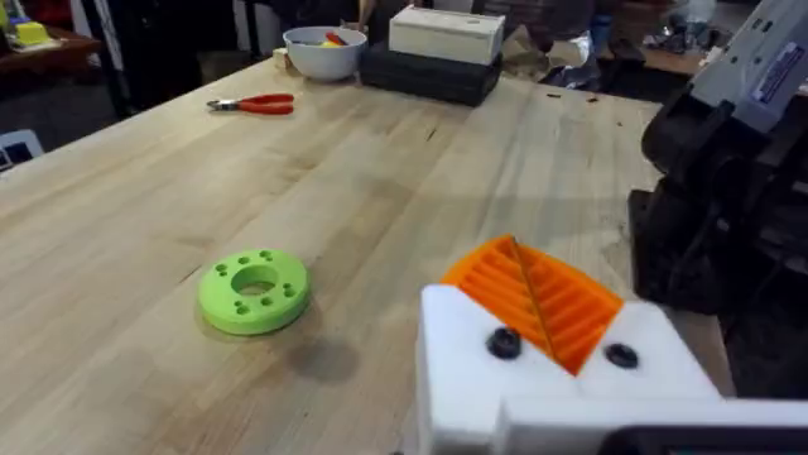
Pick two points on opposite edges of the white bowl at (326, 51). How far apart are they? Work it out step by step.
Real span ~ 12.8 cm
Edges: (287, 51), (360, 56)
Span in the image = sqrt((360 - 287)**2 + (56 - 51)**2) = 73 px
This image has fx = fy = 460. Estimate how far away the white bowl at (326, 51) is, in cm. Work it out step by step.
Distance from the camera = focal length * real span / span in the image = 460 * 12.8 / 73 = 80.7 cm
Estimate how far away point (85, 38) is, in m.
1.39
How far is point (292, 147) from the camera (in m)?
0.63
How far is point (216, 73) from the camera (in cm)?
229.8
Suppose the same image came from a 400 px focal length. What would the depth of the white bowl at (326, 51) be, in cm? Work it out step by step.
Distance from the camera = focal length * real span / span in the image = 400 * 12.8 / 73 = 70.1 cm
